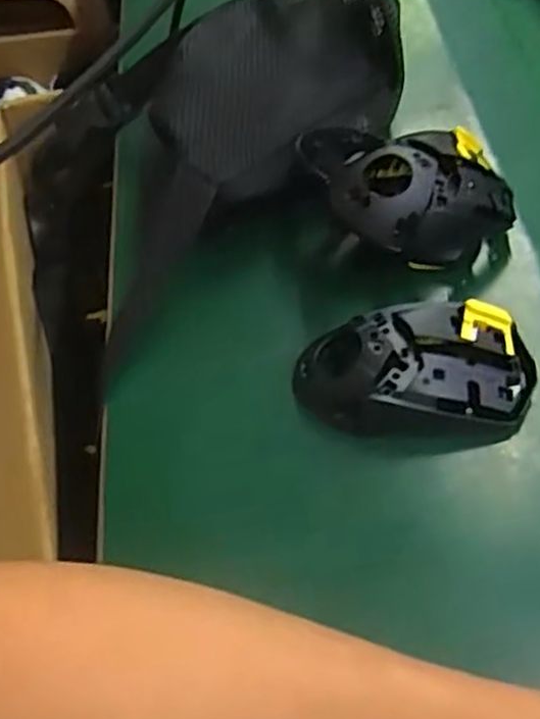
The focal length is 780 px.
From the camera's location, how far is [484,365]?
0.382m

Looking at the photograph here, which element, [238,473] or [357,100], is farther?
[357,100]

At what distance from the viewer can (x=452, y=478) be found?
1.236ft

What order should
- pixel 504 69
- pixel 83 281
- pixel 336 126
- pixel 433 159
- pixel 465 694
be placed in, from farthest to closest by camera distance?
1. pixel 83 281
2. pixel 504 69
3. pixel 336 126
4. pixel 433 159
5. pixel 465 694

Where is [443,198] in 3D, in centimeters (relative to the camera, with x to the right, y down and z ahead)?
(9.2, -8.5, 40.3)

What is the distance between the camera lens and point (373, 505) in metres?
0.377

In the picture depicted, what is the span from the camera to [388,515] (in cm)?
37.4

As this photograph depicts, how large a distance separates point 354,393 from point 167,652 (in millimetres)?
153

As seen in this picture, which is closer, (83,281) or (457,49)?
(457,49)

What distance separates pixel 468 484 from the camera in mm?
375

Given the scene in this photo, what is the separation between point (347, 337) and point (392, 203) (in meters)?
0.073

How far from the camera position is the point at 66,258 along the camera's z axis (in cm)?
71.6

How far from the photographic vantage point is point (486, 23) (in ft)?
2.001

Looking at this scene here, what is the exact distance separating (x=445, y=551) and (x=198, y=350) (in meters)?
0.168

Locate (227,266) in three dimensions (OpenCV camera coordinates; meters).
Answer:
(-0.025, -0.053, 0.447)

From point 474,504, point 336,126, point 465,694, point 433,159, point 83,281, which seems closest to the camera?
point 465,694

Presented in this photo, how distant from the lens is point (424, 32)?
0.583m

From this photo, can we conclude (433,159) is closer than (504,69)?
Yes

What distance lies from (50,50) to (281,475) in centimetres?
98.3

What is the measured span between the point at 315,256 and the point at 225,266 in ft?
0.178

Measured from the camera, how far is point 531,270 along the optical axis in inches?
17.45

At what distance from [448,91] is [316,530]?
0.333 meters

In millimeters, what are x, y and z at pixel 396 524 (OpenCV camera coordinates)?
(61, 79, 372)
